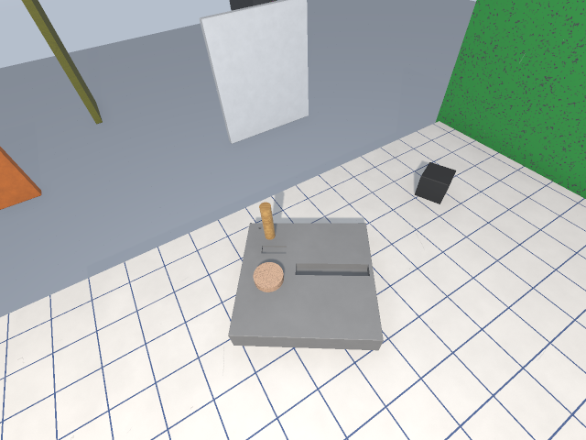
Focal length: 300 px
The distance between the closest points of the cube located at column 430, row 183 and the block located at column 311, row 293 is 14.3 centimeters.
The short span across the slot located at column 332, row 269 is 1.9 centimeters.
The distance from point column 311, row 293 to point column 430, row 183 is 29.4 centimeters.
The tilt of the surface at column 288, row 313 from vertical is 90°.
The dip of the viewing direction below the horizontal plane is 48°.
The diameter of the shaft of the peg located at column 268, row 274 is 4.1 centimeters.
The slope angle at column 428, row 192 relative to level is 90°.
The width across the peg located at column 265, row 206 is 1.6 centimeters.
